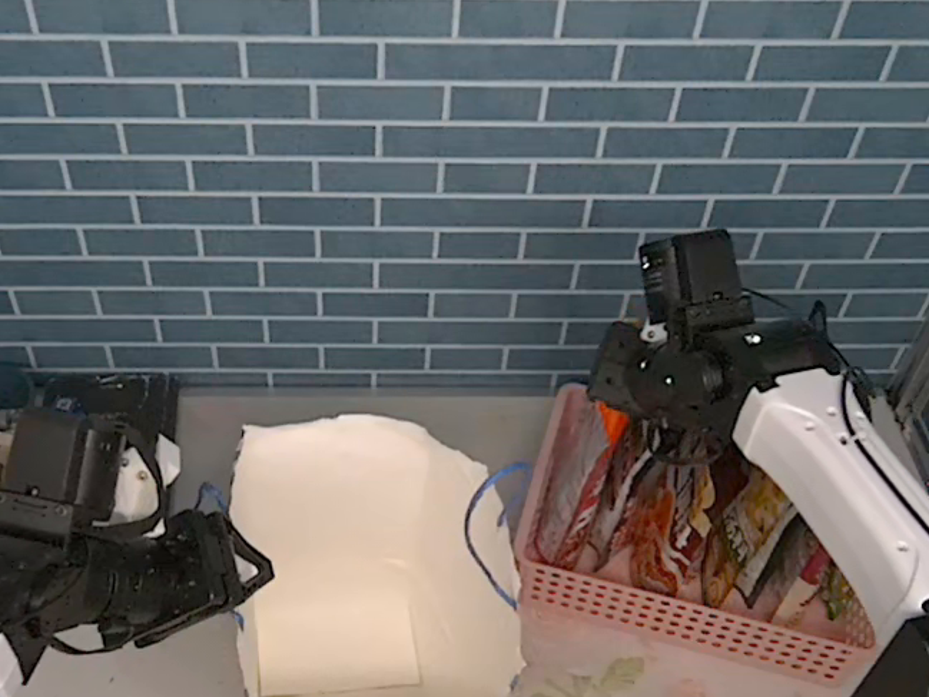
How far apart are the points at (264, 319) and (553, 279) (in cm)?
32.6
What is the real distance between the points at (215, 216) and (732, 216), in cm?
53.4
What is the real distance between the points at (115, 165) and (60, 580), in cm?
62.5
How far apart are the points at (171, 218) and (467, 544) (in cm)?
56.2
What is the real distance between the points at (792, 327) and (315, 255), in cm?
57.6
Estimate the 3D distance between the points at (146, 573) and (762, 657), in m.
0.618
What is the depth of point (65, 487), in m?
0.583
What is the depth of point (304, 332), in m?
1.214
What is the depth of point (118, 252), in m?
1.121
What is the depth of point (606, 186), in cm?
106.7
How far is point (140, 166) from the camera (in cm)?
104.8
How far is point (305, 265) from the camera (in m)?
1.115
